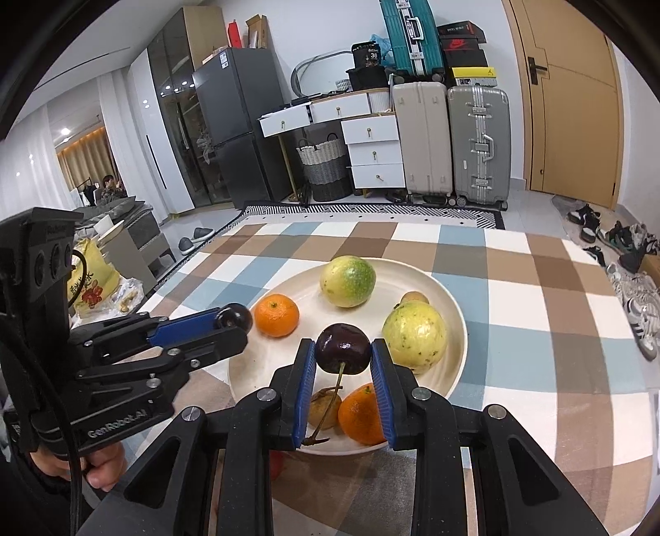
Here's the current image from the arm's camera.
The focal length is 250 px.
Between the dark fridge at 235,123 and pixel 521,137, which is at greater depth? The dark fridge at 235,123 is farther.
please estimate depth for the woven basket at 326,169
No need to be exact. Maybe 158 centimetres.
So how far away from us is pixel 395,394 in this picture? No need to be exact. Close to 8 centimetres.
Which object has the greater depth, pixel 236,370 or pixel 315,273? Pixel 315,273 is farther.
